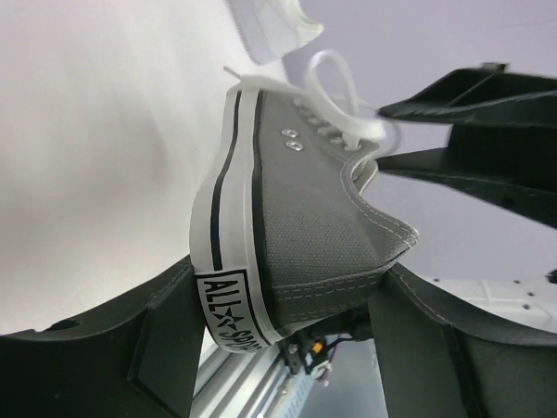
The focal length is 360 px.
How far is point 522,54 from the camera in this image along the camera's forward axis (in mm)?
624

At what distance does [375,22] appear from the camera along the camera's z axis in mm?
699

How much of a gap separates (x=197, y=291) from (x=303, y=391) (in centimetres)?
43.3

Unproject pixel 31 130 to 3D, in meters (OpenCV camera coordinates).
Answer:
(-0.165, -0.053, 0.243)

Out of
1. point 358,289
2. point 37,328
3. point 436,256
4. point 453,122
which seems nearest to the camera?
point 358,289

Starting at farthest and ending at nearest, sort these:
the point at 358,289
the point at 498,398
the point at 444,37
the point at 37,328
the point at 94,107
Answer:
the point at 444,37 → the point at 94,107 → the point at 37,328 → the point at 358,289 → the point at 498,398

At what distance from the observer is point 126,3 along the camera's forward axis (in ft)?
1.158

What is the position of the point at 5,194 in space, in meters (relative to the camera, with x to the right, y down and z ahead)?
(-0.165, -0.009, 0.220)

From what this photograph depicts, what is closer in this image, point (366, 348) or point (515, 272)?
point (515, 272)

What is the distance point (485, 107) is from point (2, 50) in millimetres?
299

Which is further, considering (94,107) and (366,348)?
(366,348)

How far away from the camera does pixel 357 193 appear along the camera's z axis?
0.143 meters

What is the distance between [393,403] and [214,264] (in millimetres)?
69

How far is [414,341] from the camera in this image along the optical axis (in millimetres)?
87

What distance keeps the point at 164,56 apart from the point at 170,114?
2.65 inches

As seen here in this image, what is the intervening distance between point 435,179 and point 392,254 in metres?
0.110

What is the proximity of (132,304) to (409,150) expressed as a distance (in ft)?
2.356

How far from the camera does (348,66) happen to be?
0.730 meters

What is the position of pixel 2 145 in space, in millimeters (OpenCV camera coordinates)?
(-170, -39, 225)

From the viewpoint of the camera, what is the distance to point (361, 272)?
0.117 m

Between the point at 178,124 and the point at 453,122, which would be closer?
the point at 453,122

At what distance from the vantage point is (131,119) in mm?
326

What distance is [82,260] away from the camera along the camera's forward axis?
10.04 inches
